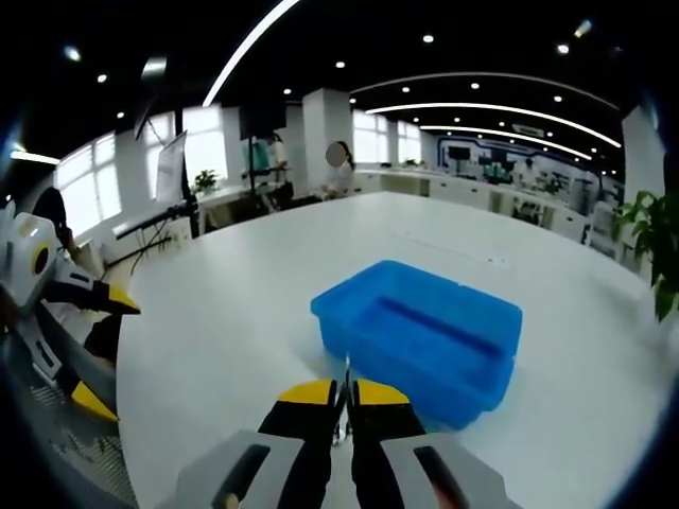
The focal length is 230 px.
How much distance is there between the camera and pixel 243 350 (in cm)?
20.6

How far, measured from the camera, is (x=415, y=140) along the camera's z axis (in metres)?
5.30

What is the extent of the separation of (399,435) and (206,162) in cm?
471.8

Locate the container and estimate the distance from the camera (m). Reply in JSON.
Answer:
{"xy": [425, 329], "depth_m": 0.221}

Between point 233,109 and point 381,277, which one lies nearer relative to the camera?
point 381,277

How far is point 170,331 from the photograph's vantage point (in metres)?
0.22

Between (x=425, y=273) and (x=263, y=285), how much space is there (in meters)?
0.23

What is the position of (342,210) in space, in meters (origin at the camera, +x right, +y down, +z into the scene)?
(0.002, -0.209, 0.724)

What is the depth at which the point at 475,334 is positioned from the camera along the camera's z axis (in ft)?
0.64

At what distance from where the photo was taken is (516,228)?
563 millimetres

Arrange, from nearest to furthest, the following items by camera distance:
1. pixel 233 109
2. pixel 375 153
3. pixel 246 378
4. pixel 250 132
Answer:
1. pixel 246 378
2. pixel 250 132
3. pixel 233 109
4. pixel 375 153

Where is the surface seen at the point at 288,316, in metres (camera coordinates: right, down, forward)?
(-0.063, 0.051, 0.256)

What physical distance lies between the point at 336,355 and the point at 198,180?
3.22m

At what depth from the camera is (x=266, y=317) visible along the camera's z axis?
10.03 inches

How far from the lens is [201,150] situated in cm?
316.3

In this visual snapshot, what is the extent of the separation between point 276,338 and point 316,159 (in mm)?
4474

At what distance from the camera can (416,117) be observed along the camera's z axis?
4.93 meters

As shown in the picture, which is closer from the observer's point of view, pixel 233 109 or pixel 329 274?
pixel 329 274
